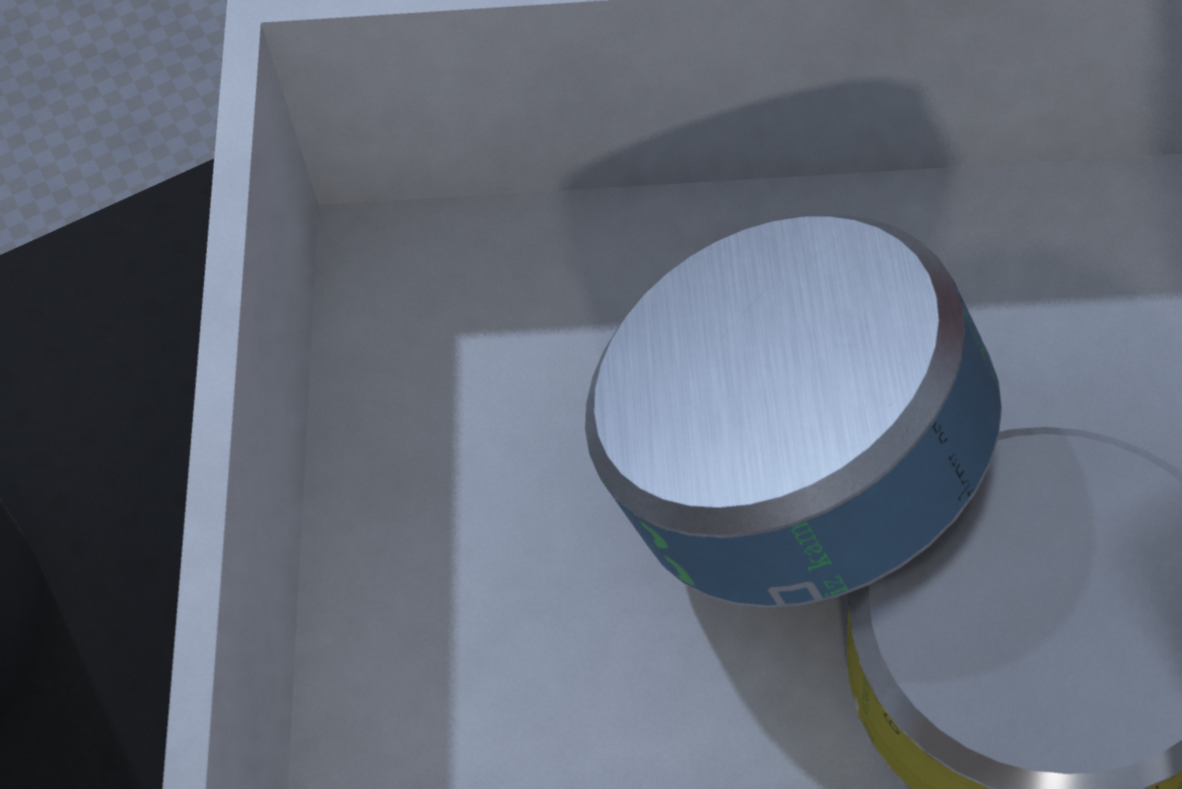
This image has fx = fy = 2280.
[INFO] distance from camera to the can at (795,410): 18.3in
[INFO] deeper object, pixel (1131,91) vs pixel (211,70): Pixel (211,70)
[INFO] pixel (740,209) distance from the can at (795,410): 4.5in
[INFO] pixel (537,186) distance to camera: 22.5in
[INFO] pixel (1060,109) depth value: 21.6in
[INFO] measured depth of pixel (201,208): 23.0in
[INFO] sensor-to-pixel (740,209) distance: 22.3in
